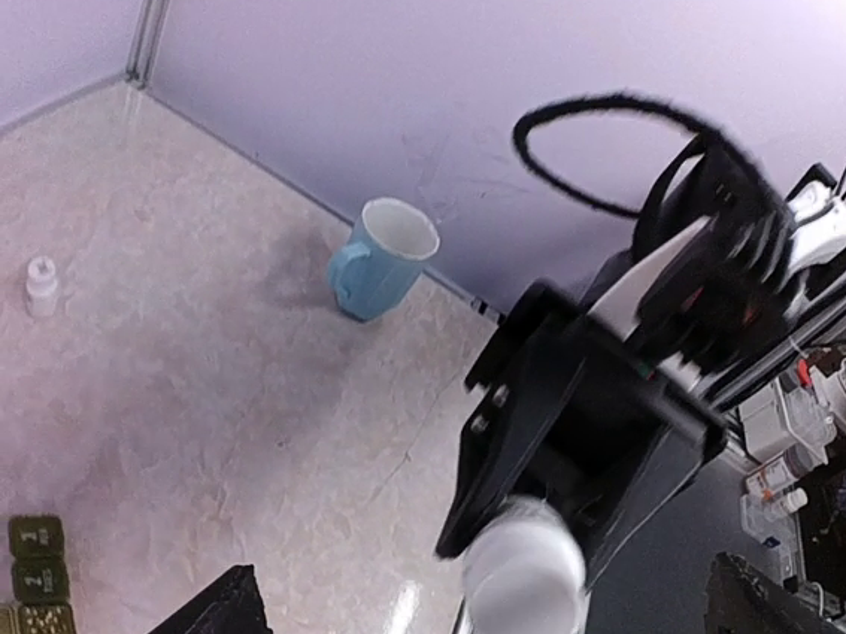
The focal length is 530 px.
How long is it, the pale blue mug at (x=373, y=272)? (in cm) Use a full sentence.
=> Physically, the pale blue mug at (x=373, y=272) is about 12.5 centimeters in length.
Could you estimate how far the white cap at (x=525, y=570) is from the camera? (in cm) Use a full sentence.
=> The camera is separated from the white cap at (x=525, y=570) by 11.2 centimeters.
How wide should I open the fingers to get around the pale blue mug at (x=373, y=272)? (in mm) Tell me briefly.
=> The pale blue mug at (x=373, y=272) measures 75 millimeters across.
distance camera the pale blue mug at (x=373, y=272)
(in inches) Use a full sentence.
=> From the lens, the pale blue mug at (x=373, y=272) is about 19.1 inches away.
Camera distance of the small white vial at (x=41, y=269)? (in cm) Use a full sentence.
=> In this image, the depth of the small white vial at (x=41, y=269) is roughly 32.3 centimeters.
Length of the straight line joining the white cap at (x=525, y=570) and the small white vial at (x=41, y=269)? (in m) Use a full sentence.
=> The segment joining the white cap at (x=525, y=570) and the small white vial at (x=41, y=269) has a length of 0.437 meters.
